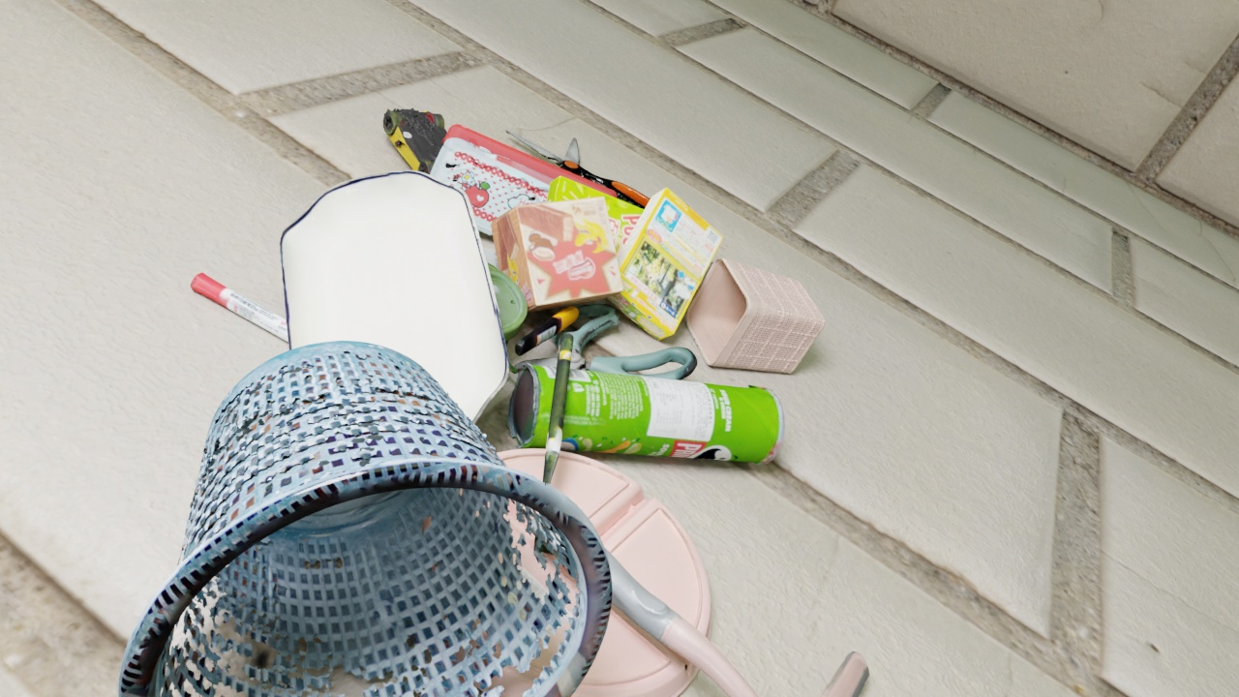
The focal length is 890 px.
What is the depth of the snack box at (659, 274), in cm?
93.0
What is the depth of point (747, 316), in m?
0.903
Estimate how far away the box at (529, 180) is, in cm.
97.9
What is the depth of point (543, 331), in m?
0.799
